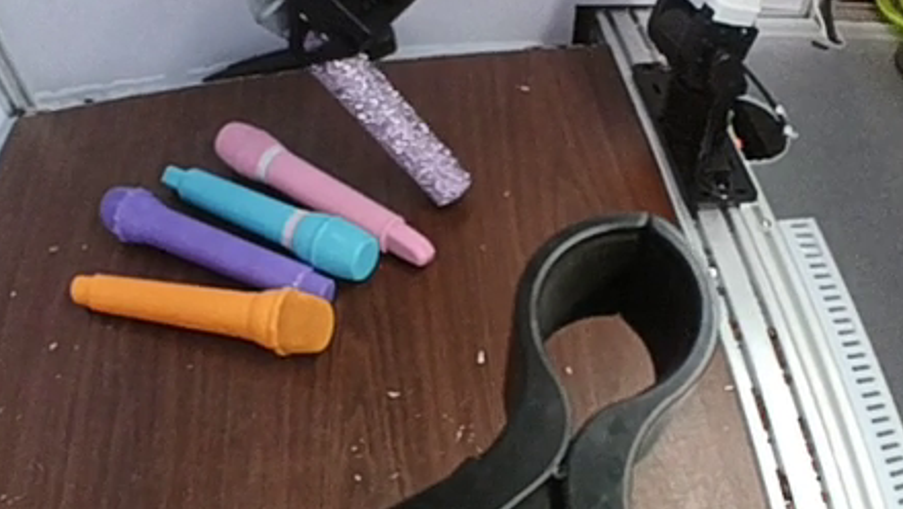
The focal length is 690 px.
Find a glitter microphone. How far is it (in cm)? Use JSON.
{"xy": [354, 83], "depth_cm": 49.4}
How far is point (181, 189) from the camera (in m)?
0.590
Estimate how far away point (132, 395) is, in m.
0.491
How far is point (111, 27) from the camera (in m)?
0.715
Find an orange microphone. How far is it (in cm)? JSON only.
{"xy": [290, 321], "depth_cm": 48.2}
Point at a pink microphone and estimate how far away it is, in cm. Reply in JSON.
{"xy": [245, 146], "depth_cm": 59.5}
